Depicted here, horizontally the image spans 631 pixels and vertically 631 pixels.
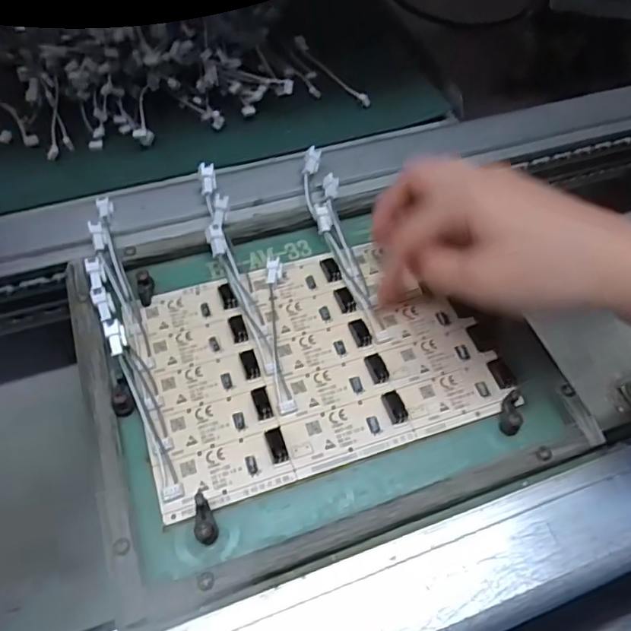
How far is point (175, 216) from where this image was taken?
34.8 centimetres

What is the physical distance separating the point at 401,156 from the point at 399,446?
0.217m

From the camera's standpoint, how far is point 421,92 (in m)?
0.434

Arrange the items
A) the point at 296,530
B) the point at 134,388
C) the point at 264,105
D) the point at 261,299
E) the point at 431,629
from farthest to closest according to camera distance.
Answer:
1. the point at 264,105
2. the point at 261,299
3. the point at 134,388
4. the point at 296,530
5. the point at 431,629

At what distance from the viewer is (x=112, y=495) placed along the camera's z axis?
9.74 inches

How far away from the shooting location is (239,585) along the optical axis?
233 millimetres

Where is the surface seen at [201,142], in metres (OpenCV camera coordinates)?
(-0.083, -0.126, 0.395)

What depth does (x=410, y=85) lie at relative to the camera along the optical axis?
1.439 feet

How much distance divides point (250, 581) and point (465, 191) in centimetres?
20.0

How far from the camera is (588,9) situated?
54.2 cm

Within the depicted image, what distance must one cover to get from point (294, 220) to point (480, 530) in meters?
0.207

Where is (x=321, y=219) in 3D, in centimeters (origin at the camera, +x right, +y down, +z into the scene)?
(0.4, -6.0, 34.1)

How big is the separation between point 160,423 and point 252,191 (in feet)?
0.544

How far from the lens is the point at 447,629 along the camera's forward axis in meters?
0.226

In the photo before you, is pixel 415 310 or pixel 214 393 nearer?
pixel 214 393

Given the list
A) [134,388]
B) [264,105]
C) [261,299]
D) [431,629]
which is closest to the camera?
[431,629]

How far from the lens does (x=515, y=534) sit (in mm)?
250

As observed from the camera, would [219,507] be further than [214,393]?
No

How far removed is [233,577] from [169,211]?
220 millimetres

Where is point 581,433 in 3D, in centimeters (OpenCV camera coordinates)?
(13.5, 6.0, 27.6)

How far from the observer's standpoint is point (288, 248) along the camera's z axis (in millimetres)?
347

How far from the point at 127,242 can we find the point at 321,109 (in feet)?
0.614
